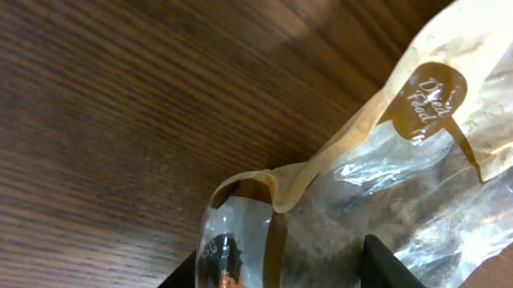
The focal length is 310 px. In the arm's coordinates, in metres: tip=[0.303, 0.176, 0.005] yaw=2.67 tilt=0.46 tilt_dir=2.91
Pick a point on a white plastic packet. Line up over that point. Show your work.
White plastic packet: at (460, 158)
Going straight down, the gripper lands at: (290, 251)
Offset right in the image ~ 0.079 m
Offset up in the image ~ 0.016 m
Image right, in the arm's axes = (cos(yaw), sin(yaw)) = (cos(2.67), sin(2.67)) = (-0.891, 0.454)
Image up, in the arm's axes = (-sin(yaw), cos(yaw)) = (-0.454, -0.891)
Move = offset right * image right + offset up * image up = 0.079 * (-0.891, 0.454) + 0.016 * (-0.454, -0.891) = (-0.078, 0.022) m
Goal = tip + move = (0.303, 0.176) + (-0.078, 0.022) = (0.225, 0.198) m
Distance to move = sqrt((-0.078)**2 + 0.022**2) = 0.081 m
Lined up before moving (within 0.02 m)? 0.081 >= 0.02, so no
